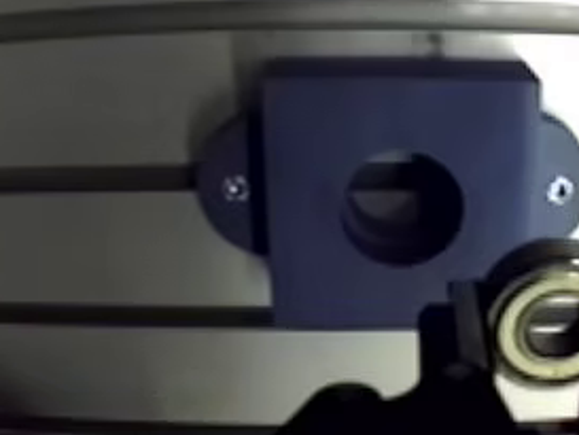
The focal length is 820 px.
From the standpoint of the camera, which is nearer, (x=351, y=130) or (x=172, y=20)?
(x=351, y=130)

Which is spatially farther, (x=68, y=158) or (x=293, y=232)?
(x=68, y=158)

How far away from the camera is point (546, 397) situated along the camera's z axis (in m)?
0.277

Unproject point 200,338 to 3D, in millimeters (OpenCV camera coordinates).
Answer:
(-31, 41, 277)

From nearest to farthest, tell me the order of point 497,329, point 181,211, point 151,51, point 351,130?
1. point 497,329
2. point 351,130
3. point 151,51
4. point 181,211

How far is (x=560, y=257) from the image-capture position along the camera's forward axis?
0.167m

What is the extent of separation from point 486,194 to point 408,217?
3.3cm

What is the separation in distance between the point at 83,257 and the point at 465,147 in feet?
0.432

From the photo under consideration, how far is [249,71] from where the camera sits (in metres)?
0.237

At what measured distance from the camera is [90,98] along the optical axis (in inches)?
9.61

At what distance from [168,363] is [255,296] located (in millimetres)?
44

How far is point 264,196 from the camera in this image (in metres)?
0.241

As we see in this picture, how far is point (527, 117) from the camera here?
21.0 cm

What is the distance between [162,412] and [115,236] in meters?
0.072

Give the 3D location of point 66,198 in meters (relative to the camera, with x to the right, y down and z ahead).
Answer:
(-0.073, -0.006, 0.259)

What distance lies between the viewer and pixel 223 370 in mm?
282

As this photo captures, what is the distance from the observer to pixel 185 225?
0.260m

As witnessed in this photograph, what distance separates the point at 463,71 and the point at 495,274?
0.223 ft

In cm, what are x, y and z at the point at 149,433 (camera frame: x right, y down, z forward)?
(-5.5, 8.1, 30.0)

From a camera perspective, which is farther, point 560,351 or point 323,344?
point 323,344

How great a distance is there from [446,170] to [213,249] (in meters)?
0.082

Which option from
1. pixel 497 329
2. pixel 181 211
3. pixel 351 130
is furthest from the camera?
pixel 181 211

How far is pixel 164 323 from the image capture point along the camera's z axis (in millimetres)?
278
